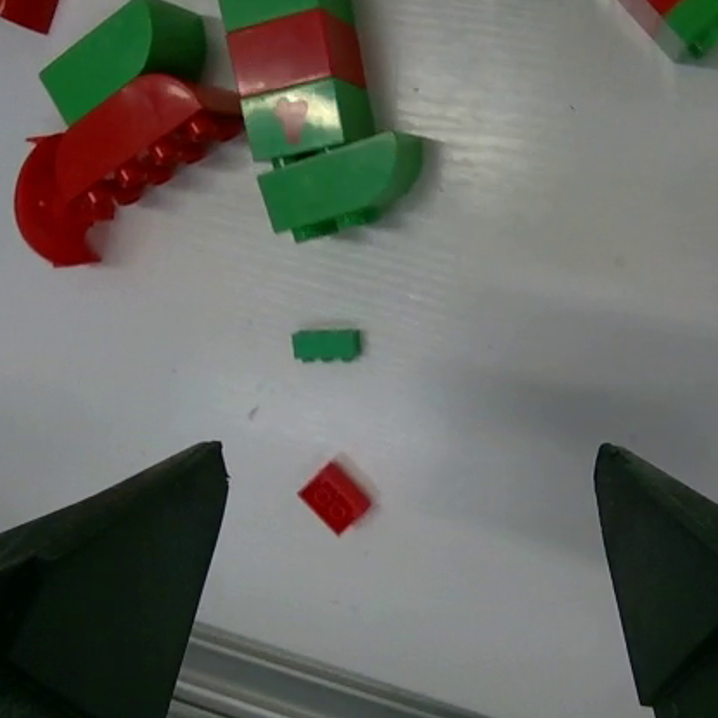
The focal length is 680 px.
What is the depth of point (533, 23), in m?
0.211
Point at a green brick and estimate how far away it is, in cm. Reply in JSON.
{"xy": [151, 37], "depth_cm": 20.9}
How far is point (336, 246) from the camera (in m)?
0.245
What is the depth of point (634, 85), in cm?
20.9
